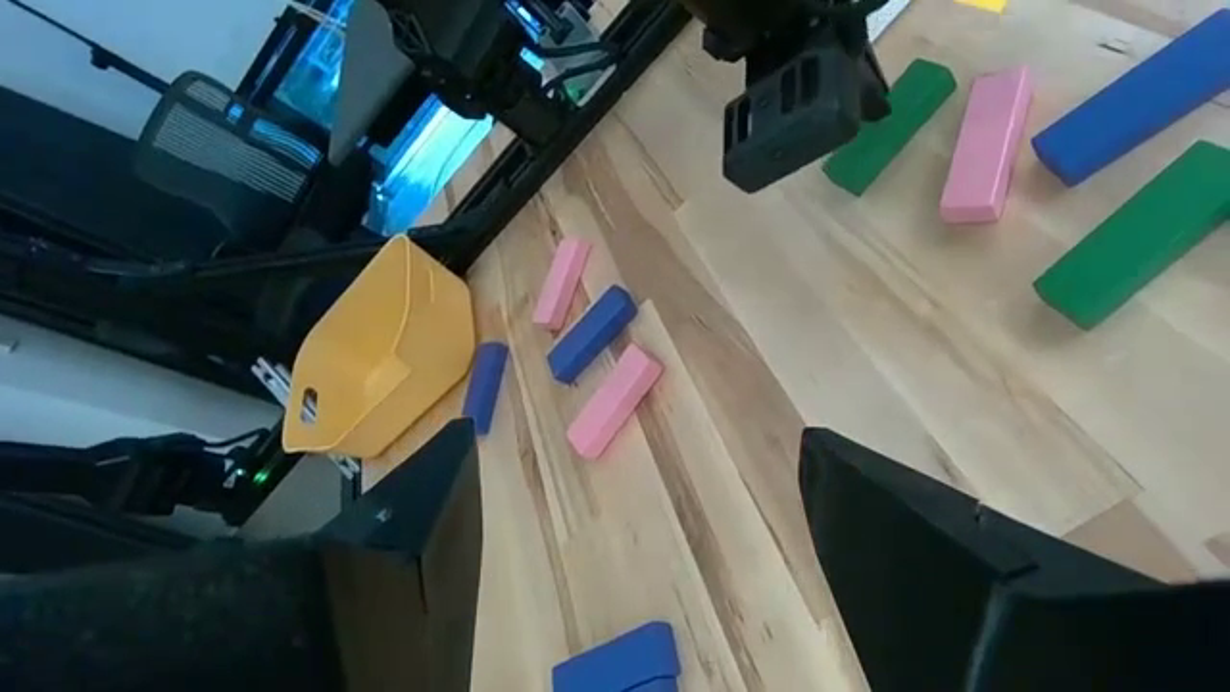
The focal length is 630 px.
If this photo were flipped upside down, would the green block at <1177, 210> appear below the blue block at <1180, 77>?
no
If the photo were read like a map with north at the top, which of the pink block at <1002, 93> or the green block at <1177, 210> would be further south?
the green block
With only a small cloth at hand, which would be harder to cover completely, the pink block at <1002, 93> or the yellow bin at <373, 352>?
the yellow bin
Which half of the frame is the worse place to drop a tool that must not touch the blue block at <1180, 77>, left or right?
right
